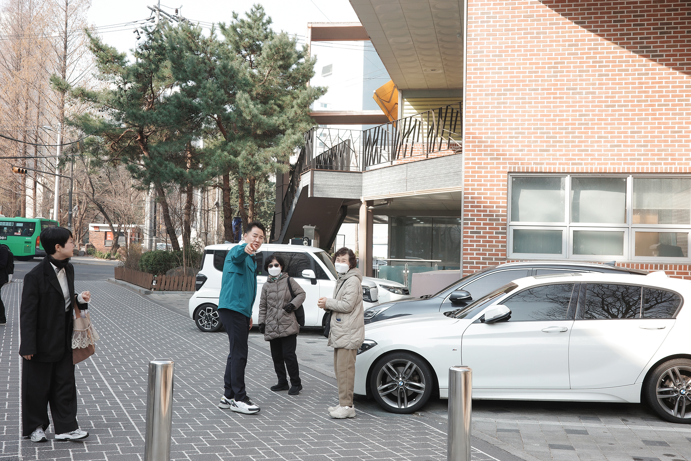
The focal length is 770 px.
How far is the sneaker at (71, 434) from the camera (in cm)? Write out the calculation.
Opposite edges: (54, 436), (88, 433)
Real span across the line of sight: about 27.8 cm
Span in the image = sqrt((88 - 54)^2 + (436 - 433)^2) = 34 px
Distance = focal length * real span / span in the image = 770 * 27.8 / 34 = 629.6 cm
